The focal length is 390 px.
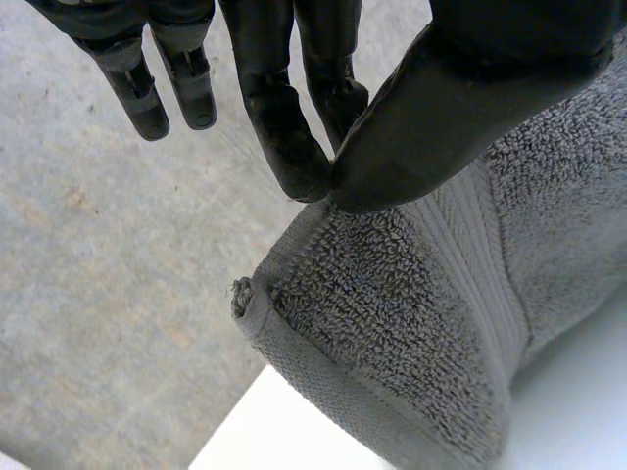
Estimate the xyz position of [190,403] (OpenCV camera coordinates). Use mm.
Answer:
(-204, 273, 630)

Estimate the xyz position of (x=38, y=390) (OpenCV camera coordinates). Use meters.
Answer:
(-0.398, 0.220, 0.550)

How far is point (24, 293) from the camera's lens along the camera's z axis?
1.796ft

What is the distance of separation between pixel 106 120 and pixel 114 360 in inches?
14.70

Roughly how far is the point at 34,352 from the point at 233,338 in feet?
0.943

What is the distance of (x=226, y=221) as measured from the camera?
26.17 inches

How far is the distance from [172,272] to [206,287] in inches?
2.33

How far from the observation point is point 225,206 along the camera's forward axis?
0.665 m

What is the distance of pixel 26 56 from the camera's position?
559 millimetres

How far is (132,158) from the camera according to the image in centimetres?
60.9

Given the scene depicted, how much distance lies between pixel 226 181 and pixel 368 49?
16.36 inches

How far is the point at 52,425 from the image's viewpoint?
555 mm

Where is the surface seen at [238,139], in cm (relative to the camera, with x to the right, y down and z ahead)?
(-13.4, -17.4, 67.8)

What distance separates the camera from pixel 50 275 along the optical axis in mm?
560

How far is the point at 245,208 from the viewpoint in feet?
2.228

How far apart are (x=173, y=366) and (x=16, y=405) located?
212 mm

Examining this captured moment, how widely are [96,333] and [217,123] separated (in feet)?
1.279

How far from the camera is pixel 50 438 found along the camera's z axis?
0.553m
